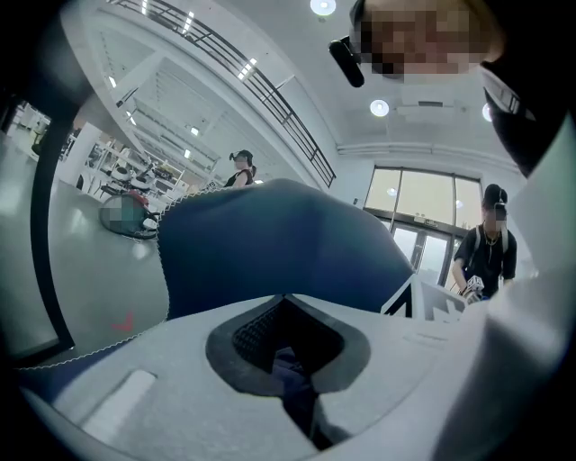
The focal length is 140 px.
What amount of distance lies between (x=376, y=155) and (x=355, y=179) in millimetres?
1236

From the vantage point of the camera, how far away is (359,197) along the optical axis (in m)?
3.990

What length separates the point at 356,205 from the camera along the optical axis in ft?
12.795

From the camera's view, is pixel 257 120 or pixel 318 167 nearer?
pixel 257 120

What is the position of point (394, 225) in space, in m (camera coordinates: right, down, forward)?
(3.043, -0.102, 3.208)

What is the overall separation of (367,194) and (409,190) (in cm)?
132.3

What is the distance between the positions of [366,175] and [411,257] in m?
2.982

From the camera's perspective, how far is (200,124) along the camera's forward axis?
286.7cm

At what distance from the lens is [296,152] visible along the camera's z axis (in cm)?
292.3

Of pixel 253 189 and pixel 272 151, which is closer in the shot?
pixel 253 189

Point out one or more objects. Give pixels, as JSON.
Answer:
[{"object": "person", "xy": [486, 248]}]

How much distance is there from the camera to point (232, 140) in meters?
3.260

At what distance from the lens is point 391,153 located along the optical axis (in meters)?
3.532

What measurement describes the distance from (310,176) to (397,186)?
2847mm

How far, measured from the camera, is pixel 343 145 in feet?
14.670

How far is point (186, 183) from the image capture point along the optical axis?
5942 mm

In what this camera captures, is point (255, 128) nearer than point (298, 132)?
Yes

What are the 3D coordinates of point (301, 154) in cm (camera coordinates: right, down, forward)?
(39.5, -184.9, 308.8)
